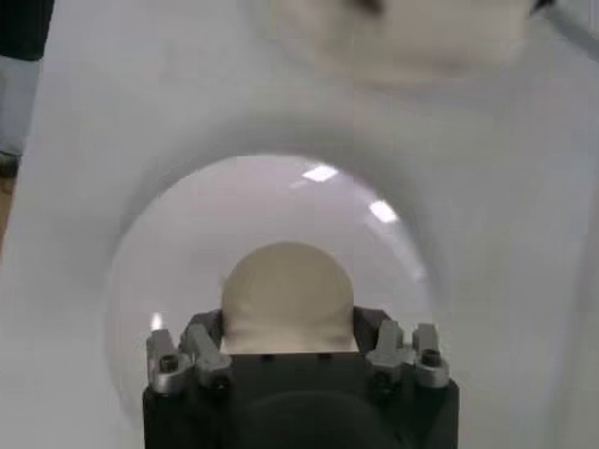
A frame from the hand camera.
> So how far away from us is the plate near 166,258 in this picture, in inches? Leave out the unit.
12
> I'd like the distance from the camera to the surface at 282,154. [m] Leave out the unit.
0.31
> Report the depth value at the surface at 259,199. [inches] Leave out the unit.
12
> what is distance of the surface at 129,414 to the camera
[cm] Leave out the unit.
30
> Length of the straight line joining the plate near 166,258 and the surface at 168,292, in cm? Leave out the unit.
3
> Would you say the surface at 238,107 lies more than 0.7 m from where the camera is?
No
